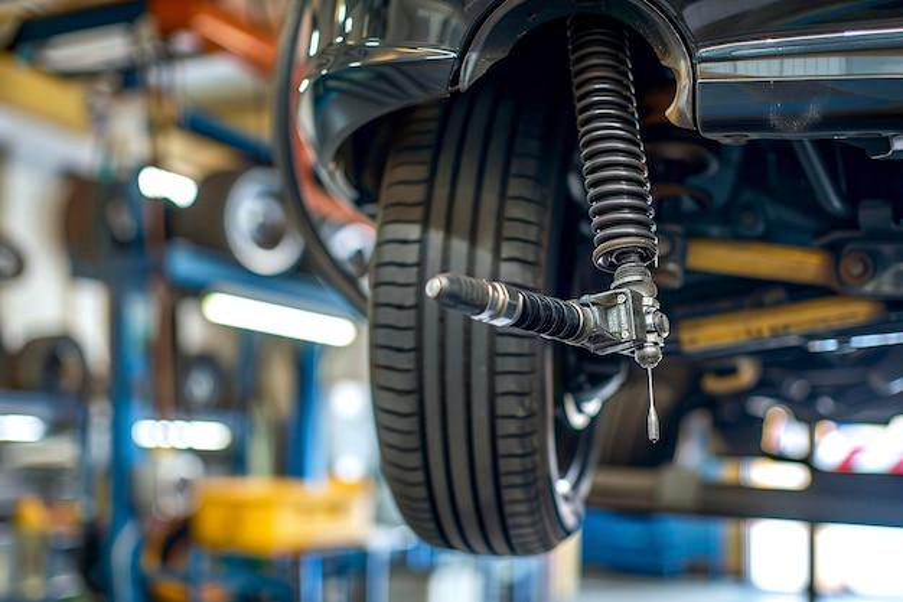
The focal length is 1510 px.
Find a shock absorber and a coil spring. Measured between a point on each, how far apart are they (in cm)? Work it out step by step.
Shock absorber: pixel (608, 217), depth: about 188.8 cm
Coil spring: pixel (610, 145), depth: about 189.4 cm
Offset across the image: about 9.1 cm
Depth offset = 189.4 - 188.8 = 0.6 cm
Straight-line distance = sqrt(offset across the image^2 + depth offset^2) = sqrt(9.1^2 + 0.6^2) = 9.1 cm
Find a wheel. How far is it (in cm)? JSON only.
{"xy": [465, 367], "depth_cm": 215.4}
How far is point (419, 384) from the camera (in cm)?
218.3
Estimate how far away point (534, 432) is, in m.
2.141
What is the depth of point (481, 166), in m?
2.161
